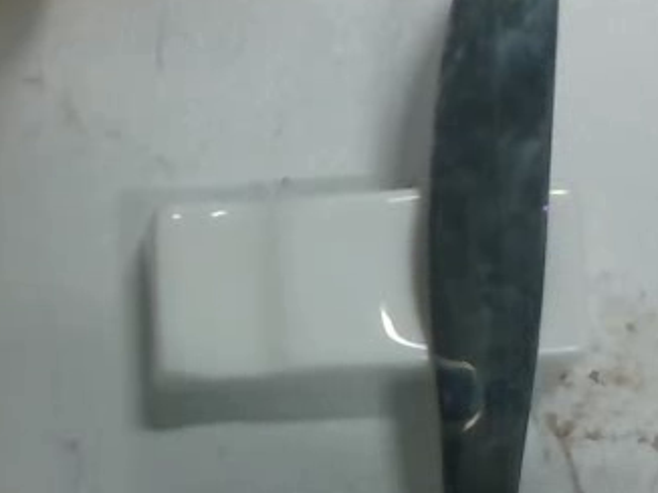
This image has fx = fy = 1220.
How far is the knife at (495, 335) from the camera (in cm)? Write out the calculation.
Physical size ≈ 1.7 cm
Edges: (431, 332), (538, 338)
Size in pixels = √((538 - 431)² + (338 - 332)²) = 107 px
Distance from the camera = focal length × physical size / size in pixels = 1220 × 1.7 / 107 = 19.4 cm
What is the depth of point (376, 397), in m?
0.209
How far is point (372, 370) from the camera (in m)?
0.199
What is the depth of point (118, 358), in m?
0.215
